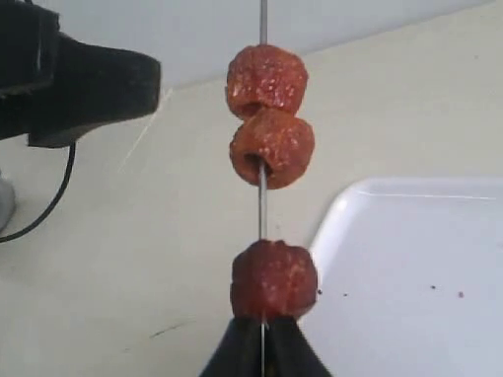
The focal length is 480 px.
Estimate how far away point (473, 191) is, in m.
0.306
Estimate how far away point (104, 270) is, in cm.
63.4
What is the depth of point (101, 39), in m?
0.819
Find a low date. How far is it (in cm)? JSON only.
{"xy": [274, 279], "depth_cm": 10.8}
